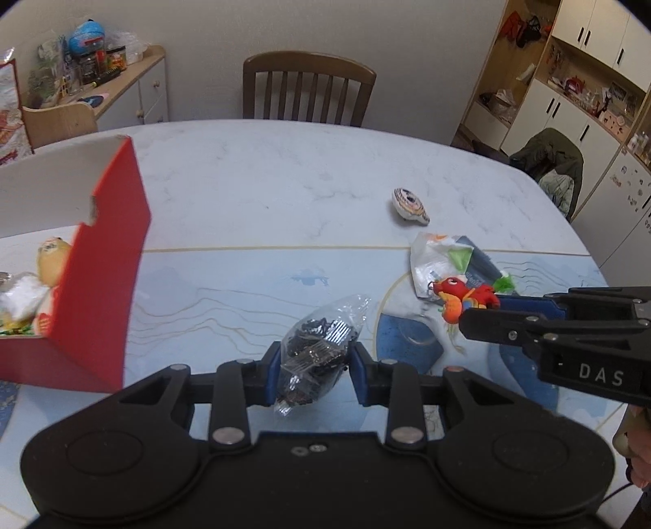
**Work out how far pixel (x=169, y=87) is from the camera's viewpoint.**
The distance between the lens and pixel (x=169, y=87) is 34.5 inches.

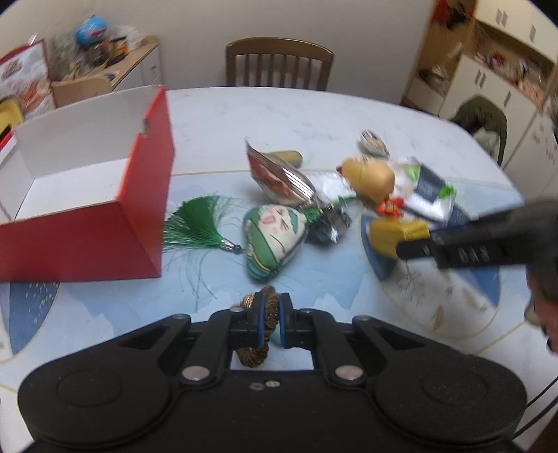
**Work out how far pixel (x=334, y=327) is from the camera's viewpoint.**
The distance between the lens and pixel (x=334, y=327) is 3.6 inches.

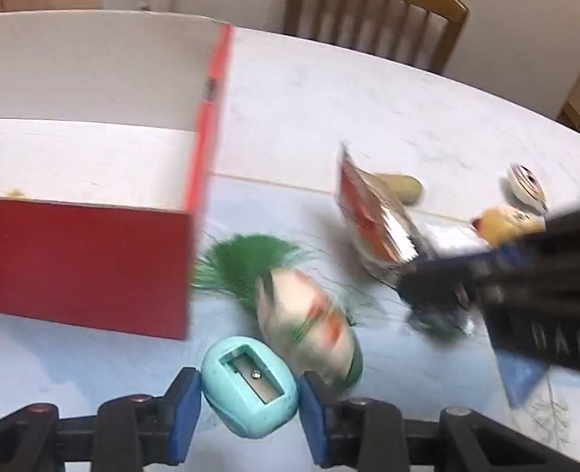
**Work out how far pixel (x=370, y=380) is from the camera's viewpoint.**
The distance between the lens and pixel (x=370, y=380) is 10.7 inches.

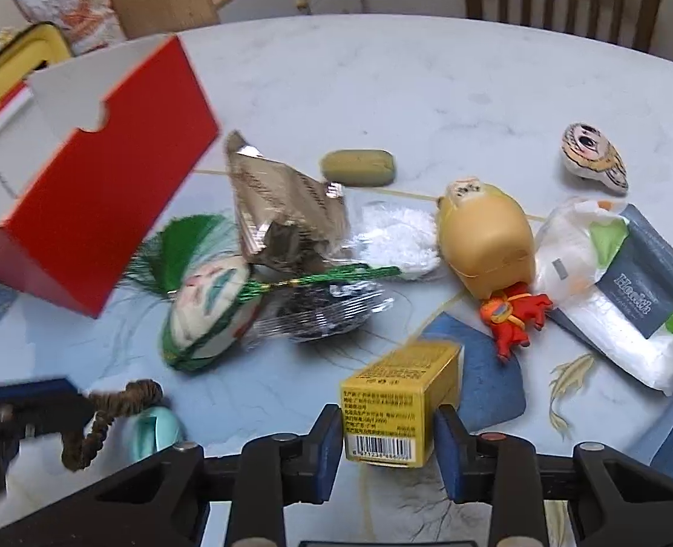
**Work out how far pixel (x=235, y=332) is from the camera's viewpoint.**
The distance between the lens and pixel (x=235, y=332) is 9.4 inches.

